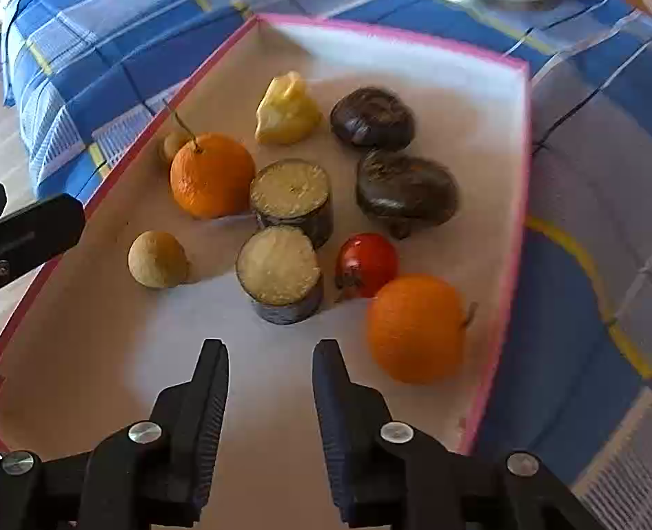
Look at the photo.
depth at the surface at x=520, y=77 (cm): 22
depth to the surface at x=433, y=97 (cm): 24
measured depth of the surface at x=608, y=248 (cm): 19
